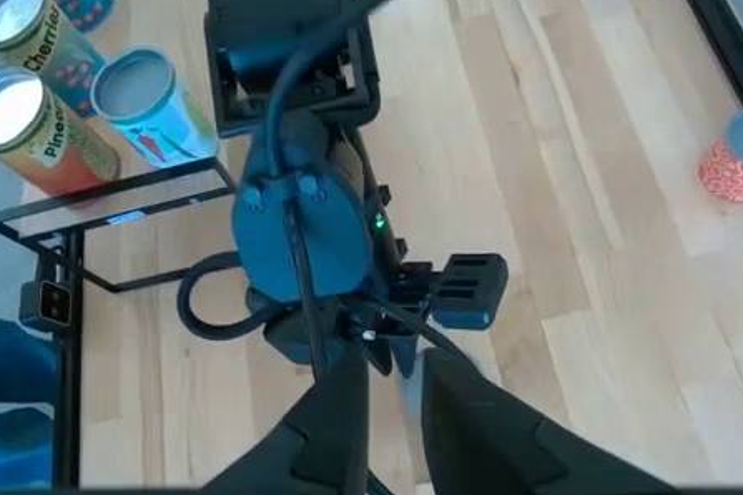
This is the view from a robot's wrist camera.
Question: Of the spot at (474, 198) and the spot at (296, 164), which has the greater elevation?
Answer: spot at (296, 164)

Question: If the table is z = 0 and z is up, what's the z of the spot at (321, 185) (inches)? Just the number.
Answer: 12.0

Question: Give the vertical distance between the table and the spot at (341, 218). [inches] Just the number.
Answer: 11.5

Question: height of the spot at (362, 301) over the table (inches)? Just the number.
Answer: 8.7

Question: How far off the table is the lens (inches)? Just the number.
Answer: 19.9

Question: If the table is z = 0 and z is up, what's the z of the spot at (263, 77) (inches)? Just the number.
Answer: 11.5

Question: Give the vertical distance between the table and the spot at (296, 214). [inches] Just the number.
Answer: 11.8

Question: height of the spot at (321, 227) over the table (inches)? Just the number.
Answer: 11.4

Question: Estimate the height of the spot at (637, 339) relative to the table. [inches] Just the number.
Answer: 0.0

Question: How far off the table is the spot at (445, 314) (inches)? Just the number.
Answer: 8.2

